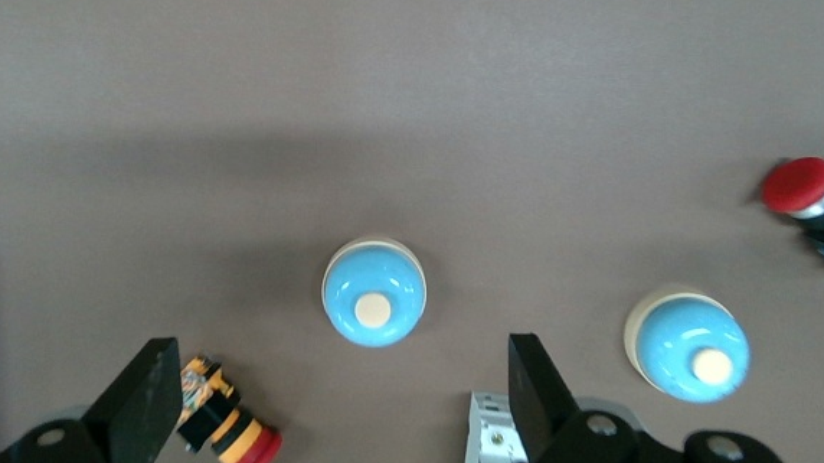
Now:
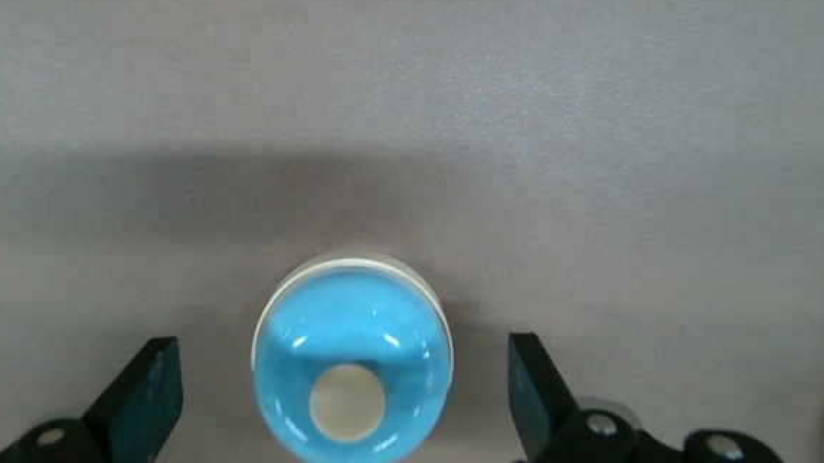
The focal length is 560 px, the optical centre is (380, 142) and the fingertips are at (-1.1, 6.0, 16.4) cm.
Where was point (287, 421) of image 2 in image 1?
[343, 321]
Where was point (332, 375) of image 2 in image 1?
[364, 297]
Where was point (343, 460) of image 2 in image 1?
[371, 339]
